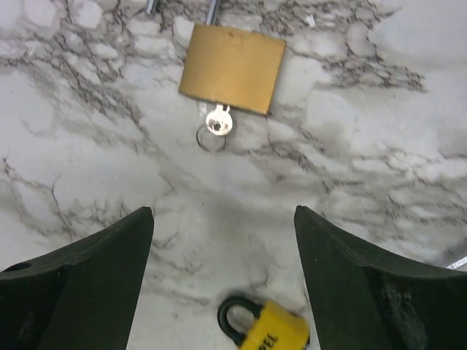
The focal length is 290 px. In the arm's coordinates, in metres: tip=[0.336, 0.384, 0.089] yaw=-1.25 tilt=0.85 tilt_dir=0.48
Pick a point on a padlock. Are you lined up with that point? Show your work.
Padlock: pixel (278, 329)
Spot straight below the gripper: (243, 198)
Gap right in the picture ≈ 0.026 m
Gap up in the picture ≈ -0.090 m
Picture right, in the arm's axes = (cos(yaw), sin(yaw)) = (cos(-1.25), sin(-1.25)) = (0.315, -0.949)
Picture up, in the arm's axes = (-sin(yaw), cos(yaw)) = (0.949, 0.315)
Move = gap right × picture right + gap up × picture up = 0.026 × (0.315, -0.949) + (-0.090) × (0.949, 0.315) = (-0.077, -0.053) m
Goal = tip + move = (0.336, 0.384) + (-0.077, -0.053) = (0.259, 0.331) m
Length of the move = √((-0.077)² + (-0.053)²) = 0.093 m
Lined up (within 0.02 m)? 0.093 ≥ 0.02, so no
